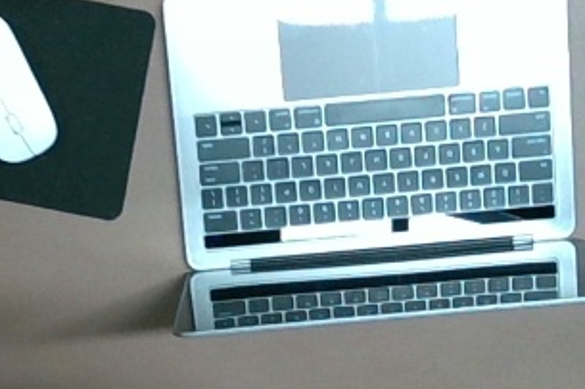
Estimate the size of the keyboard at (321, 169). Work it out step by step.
Actual span ≈ 27.1 cm
Edges: (198, 181), (551, 149)
Span in the image = √((551 - 198)² + (181 - 149)²) = 354 px
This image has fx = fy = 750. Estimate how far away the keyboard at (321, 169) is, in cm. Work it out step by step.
Depth = focal length × actual span / span in the image = 750 × 27.1 / 354 = 57.4 cm
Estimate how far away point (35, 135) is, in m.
0.556
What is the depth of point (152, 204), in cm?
57.9
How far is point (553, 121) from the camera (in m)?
0.564
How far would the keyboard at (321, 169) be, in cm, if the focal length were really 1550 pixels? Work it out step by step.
Depth = focal length × actual span / span in the image = 1550 × 27.1 / 354 = 118.7 cm
